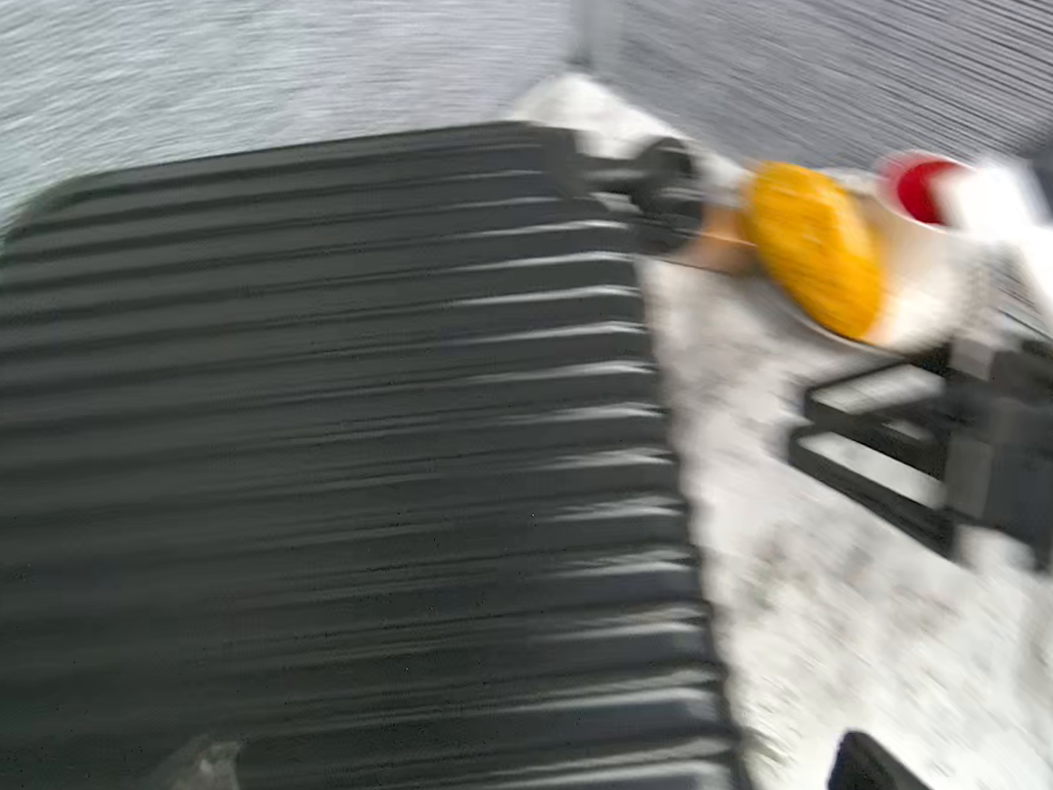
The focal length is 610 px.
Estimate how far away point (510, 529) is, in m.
0.229
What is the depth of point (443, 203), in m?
0.299
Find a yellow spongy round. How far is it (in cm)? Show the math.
Position in the image: (820, 254)
Opposite edges: (754, 181), (882, 307)
Apparent size = sqrt((882 - 754)^2 + (307 - 181)^2) = 180 px
Physical size: about 13.4 cm
Distance from the camera = focal length * physical size / apparent size = 610 * 13.4 / 180 = 45.4 cm
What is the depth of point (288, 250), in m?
0.283
